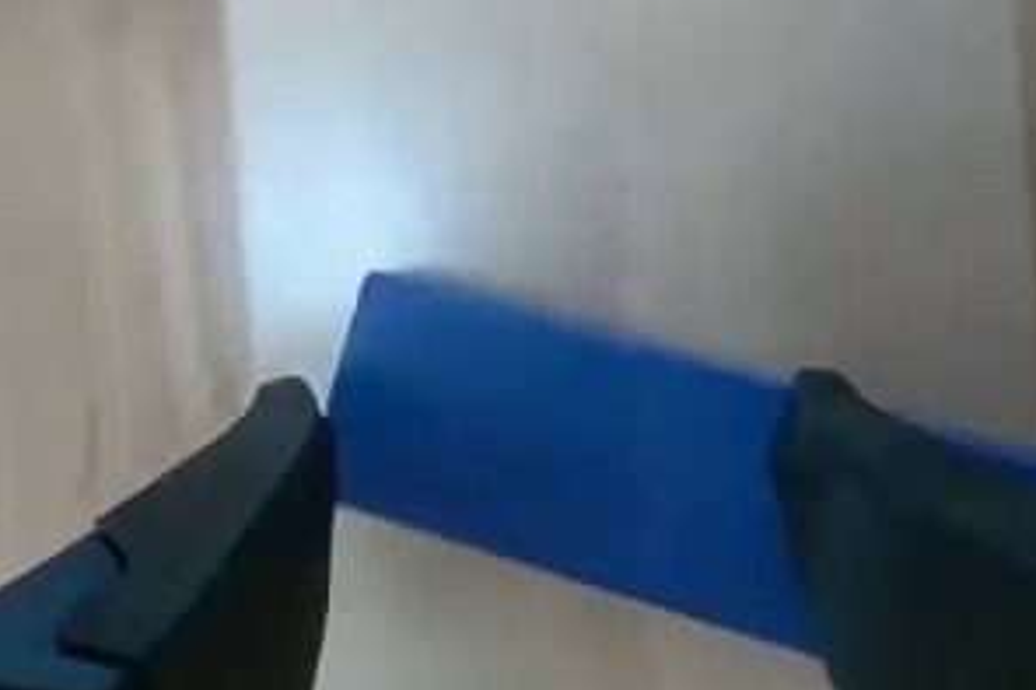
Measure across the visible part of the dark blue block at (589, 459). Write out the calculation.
Actual span ≈ 2.4 cm
Edge pixels: (554, 572), (627, 342)
Span in the image = √((627 - 554)² + (572 - 342)²) = 241 px
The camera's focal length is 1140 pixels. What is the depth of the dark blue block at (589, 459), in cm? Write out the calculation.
Depth = focal length · actual span / span in the image = 1140 · 2.4 / 241 = 11.4 cm
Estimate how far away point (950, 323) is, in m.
0.114
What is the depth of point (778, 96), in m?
0.115
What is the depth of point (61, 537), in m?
0.130
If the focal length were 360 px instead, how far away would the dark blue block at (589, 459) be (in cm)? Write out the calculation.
Depth = focal length · actual span / span in the image = 360 · 2.4 / 241 = 3.6 cm
